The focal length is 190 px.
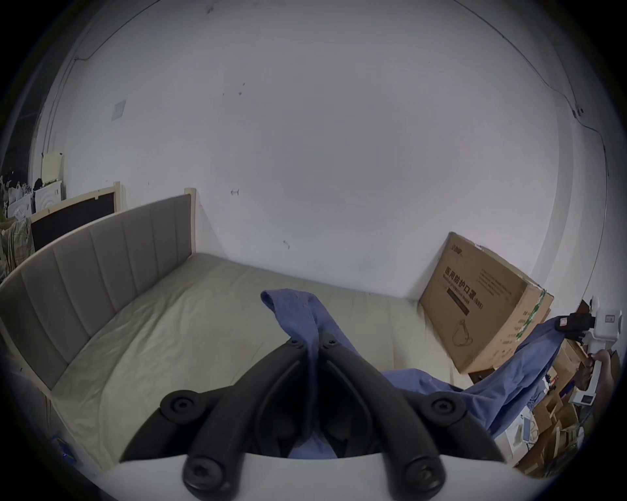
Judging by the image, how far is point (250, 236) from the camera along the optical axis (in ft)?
3.277

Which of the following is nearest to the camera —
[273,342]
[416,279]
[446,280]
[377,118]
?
[273,342]

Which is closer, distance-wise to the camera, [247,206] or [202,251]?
[247,206]

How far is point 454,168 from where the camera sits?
0.765m

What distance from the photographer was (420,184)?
0.829 m

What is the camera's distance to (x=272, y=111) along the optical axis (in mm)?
737

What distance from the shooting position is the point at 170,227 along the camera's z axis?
2.428 feet

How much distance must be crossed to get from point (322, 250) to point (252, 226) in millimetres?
406

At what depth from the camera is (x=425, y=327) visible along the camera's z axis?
2.727 feet

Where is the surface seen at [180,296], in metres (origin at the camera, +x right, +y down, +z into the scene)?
(-0.574, 0.196, 0.652)

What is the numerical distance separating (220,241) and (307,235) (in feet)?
1.720

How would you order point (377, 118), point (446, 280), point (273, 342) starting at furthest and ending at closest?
1. point (446, 280)
2. point (377, 118)
3. point (273, 342)

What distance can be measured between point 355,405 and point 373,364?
0.670 metres

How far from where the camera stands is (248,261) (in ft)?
3.470

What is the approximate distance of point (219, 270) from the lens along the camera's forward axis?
2.995 feet

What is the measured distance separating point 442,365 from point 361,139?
1124mm

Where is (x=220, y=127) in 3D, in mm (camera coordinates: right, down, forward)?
(-498, -661, 765)

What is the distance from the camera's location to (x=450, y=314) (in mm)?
767

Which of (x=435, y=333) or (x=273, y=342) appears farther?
(x=435, y=333)

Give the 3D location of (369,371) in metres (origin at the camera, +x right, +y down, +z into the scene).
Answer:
(0.023, 0.050, 0.065)

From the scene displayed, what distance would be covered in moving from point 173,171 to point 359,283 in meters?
1.331

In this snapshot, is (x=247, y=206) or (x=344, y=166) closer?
(x=344, y=166)

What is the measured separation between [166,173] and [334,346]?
1315 millimetres
